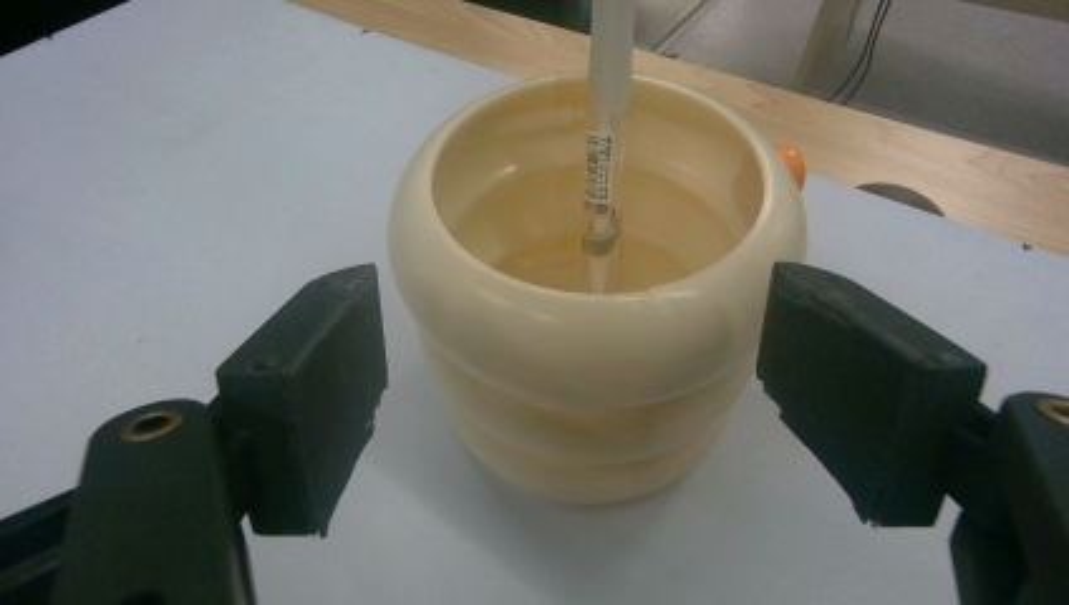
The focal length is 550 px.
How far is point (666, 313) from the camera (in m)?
0.107
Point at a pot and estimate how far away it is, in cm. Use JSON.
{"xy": [593, 379], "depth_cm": 11.0}
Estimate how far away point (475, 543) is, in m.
0.176
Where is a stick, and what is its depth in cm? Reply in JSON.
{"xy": [603, 139], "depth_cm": 14.9}
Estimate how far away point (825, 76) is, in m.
1.462
